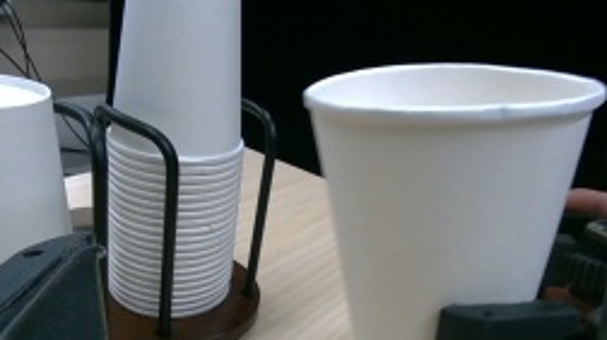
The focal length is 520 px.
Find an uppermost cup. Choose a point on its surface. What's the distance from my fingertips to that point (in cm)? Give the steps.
Where the fingertips would meet: at (355, 245), depth ≈ 11.4 cm
Uppermost cup: at (177, 71), depth ≈ 24.9 cm
Ahead = object depth − fingertip depth = 24.9 − 11.4 = 13.5 cm
Right of the fingertips ≈ -7.3 cm
Down from the fingertips ≈ -7.4 cm
Total distance = √(ahead² + right² + down²) = √(13.5² + (-7.3)² + (-7.4)²) = 17.0 cm
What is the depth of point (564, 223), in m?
0.229
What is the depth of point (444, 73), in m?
0.182
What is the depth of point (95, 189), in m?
0.223
